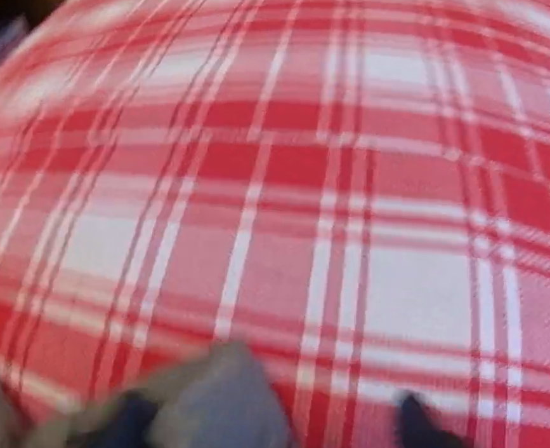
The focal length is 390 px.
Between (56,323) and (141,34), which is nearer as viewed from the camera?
(56,323)

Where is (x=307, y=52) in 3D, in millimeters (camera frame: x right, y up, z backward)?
(23, 121, -253)

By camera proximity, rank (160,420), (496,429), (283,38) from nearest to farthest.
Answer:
(160,420), (496,429), (283,38)

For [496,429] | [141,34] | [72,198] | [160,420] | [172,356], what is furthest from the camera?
[141,34]

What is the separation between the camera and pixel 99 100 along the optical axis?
267 millimetres

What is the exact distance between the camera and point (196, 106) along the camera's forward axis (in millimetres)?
236

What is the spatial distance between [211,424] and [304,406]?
0.162 feet

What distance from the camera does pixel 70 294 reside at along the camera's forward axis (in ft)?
0.561

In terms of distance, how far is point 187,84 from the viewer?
25.3 cm

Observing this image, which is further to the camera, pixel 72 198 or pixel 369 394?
pixel 72 198

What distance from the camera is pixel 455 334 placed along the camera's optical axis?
0.133 m

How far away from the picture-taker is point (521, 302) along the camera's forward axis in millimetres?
135

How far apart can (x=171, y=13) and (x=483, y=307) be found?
1.214ft

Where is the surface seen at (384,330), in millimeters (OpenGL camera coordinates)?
(41, -39, -139)

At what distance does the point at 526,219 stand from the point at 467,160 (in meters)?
0.042

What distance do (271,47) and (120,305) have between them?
0.670ft

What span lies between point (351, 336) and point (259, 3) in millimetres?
308

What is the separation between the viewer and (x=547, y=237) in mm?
149

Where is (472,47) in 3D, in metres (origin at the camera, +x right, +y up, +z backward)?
(0.143, 0.137, -0.241)

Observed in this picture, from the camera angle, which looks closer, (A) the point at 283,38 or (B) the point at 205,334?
(B) the point at 205,334

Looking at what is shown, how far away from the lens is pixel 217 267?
0.546 ft

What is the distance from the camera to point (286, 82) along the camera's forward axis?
0.234m
